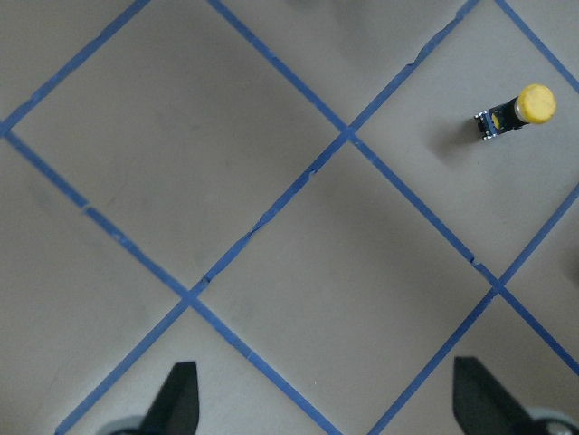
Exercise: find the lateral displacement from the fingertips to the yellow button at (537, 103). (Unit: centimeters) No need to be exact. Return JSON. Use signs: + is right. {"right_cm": 22}
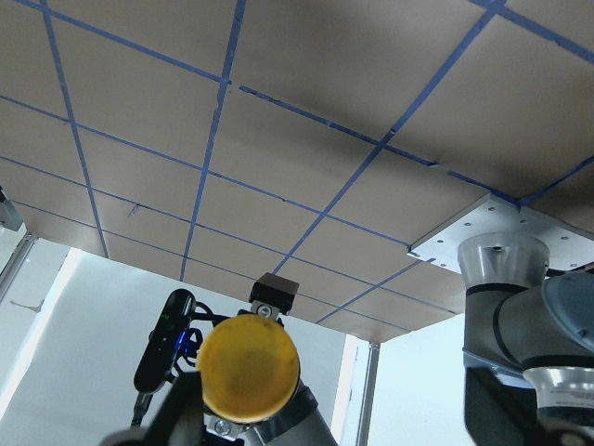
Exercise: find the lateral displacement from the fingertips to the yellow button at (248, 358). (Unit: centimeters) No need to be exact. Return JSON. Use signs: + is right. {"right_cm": -3}
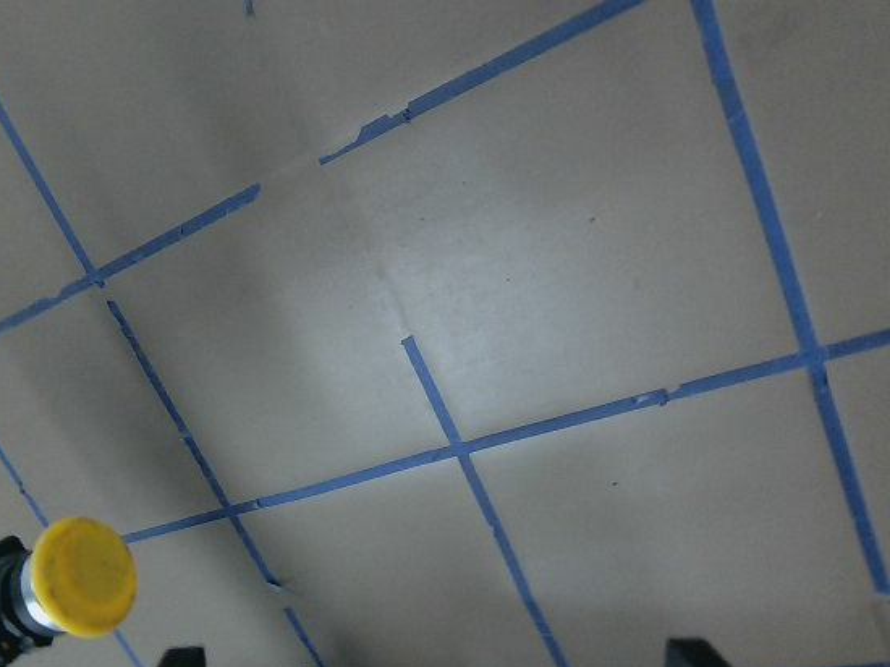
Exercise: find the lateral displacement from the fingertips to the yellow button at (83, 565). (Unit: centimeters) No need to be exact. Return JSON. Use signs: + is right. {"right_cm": -15}
